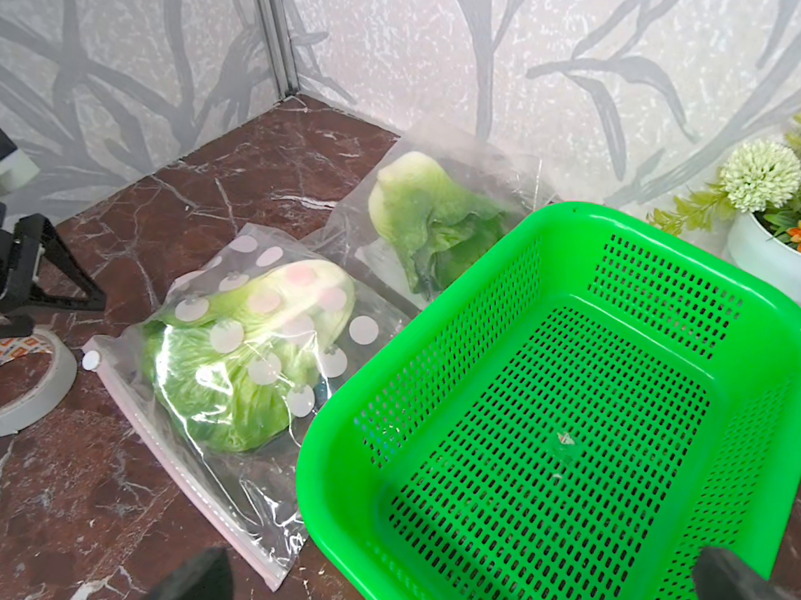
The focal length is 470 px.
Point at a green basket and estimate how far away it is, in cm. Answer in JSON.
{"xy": [573, 431], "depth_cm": 41.8}
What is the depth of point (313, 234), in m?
0.541
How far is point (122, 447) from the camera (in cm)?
40.2
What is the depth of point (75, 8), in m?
0.571
